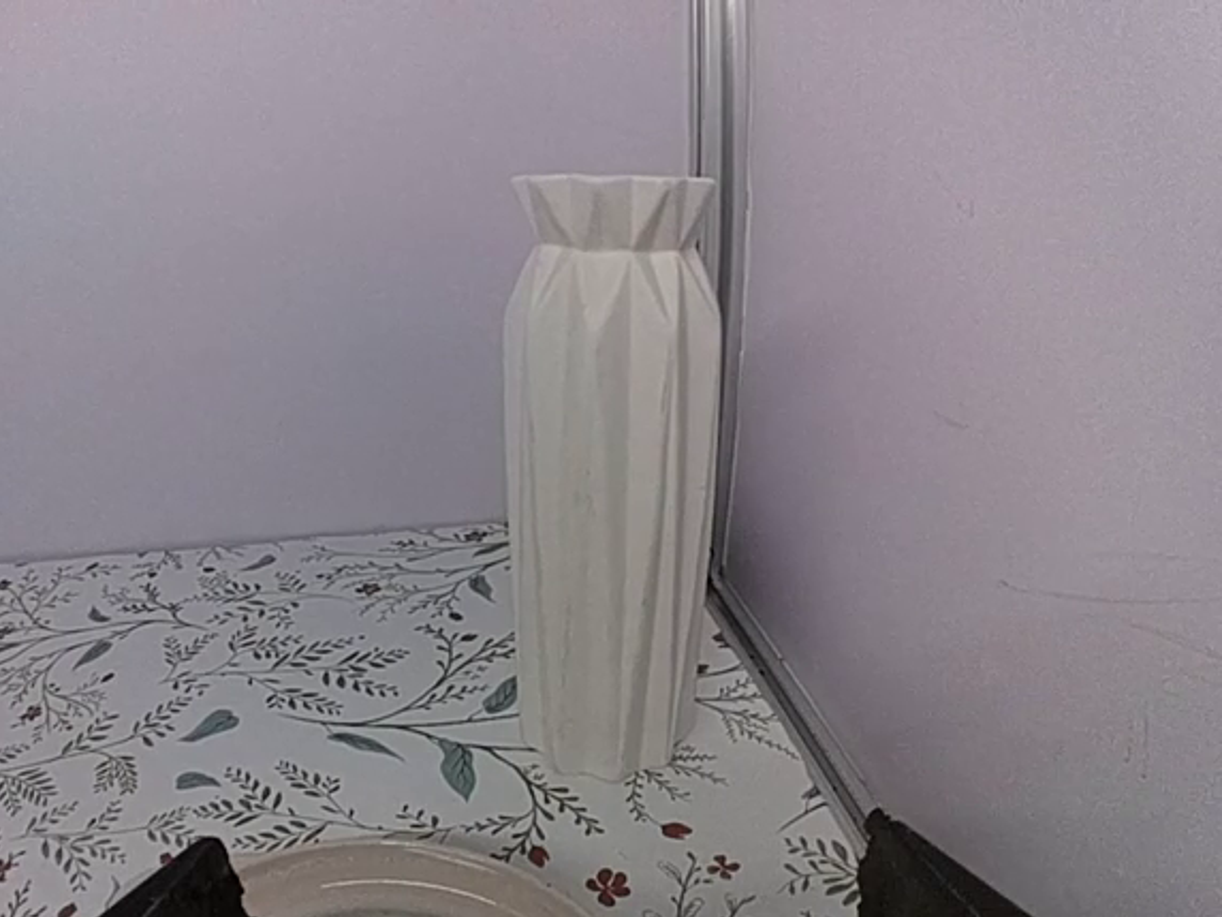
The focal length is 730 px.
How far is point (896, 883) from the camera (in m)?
0.082
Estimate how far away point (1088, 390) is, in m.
0.182
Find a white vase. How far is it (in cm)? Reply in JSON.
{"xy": [612, 319], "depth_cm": 21.9}
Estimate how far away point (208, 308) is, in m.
0.436
